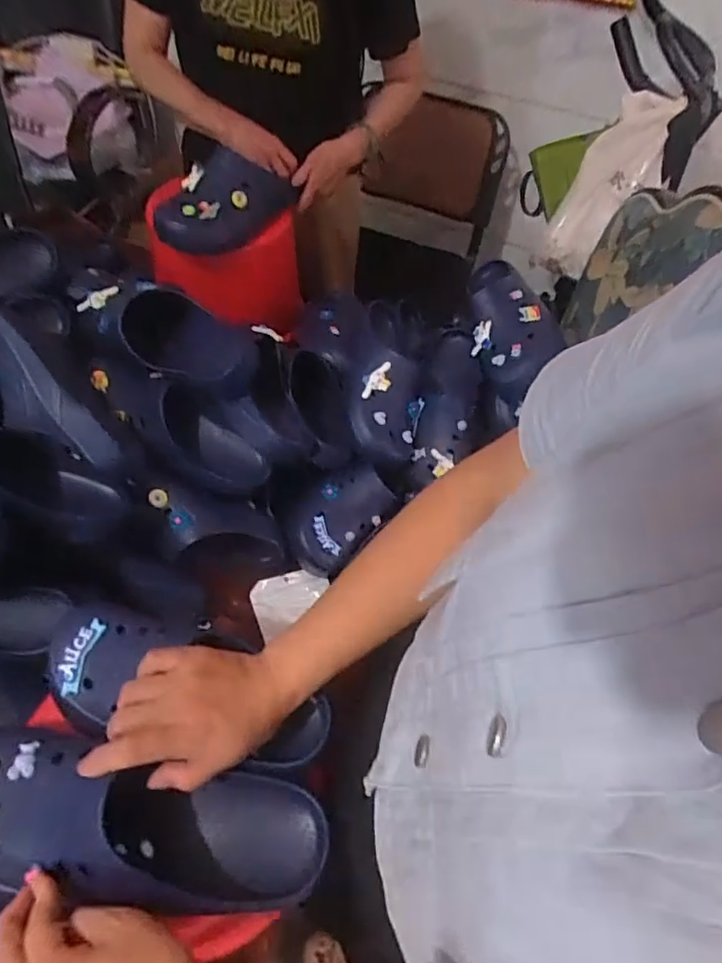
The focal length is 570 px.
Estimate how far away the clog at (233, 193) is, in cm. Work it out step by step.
Edges: (178, 251), (261, 167)
Actual size: about 19.4 cm
Size in the image = sqrt((261 - 178)^2 + (251 - 167)^2) = 118 px
Depth = focal length * actual size / size in the image = 570 * 19.4 / 118 = 93.7 cm
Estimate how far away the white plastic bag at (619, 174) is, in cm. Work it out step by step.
Edges: (662, 95), (567, 276)
Actual size: about 40.8 cm
Size in the image = sqrt((662 - 567)^2 + (276 - 95)^2) = 204 px
Depth = focal length * actual size / size in the image = 570 * 40.8 / 204 = 114.0 cm
